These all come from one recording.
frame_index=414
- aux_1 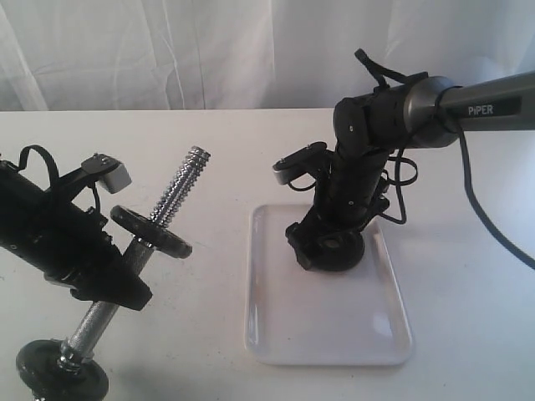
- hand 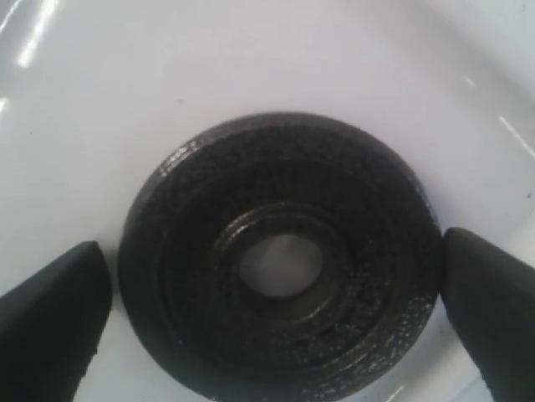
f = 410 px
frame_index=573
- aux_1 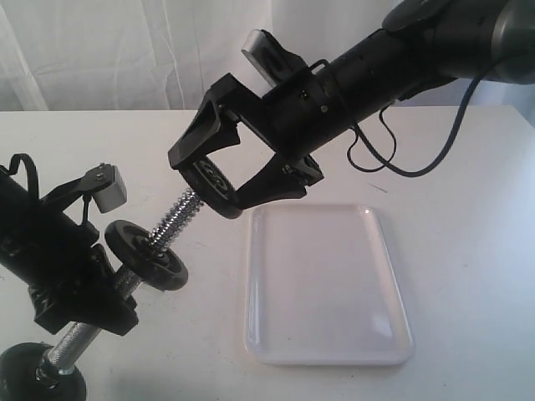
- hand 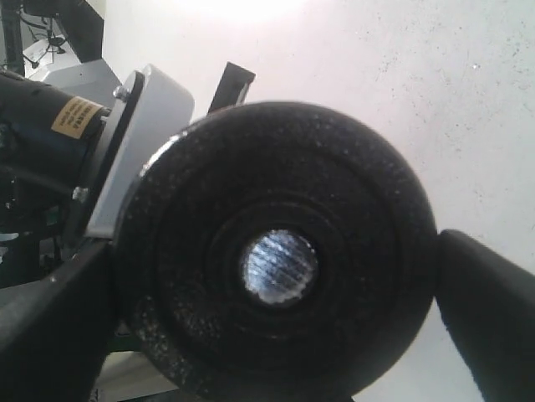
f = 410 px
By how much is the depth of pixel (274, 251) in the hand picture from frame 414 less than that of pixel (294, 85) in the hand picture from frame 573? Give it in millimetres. 306 mm
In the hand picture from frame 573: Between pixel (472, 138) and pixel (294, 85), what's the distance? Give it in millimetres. roughly 196 mm
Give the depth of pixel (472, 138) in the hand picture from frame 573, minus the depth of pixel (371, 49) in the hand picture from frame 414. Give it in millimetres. 166 mm
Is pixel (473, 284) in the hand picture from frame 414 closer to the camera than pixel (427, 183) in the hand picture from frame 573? yes
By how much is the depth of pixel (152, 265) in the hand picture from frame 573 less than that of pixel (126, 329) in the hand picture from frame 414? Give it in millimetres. 23 mm
